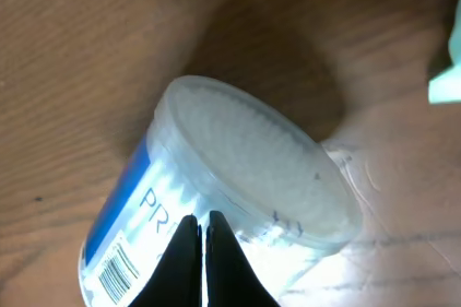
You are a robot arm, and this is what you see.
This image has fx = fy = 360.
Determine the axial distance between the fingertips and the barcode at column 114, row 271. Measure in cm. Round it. ~2 centimetres.
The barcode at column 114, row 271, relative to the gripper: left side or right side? Left.
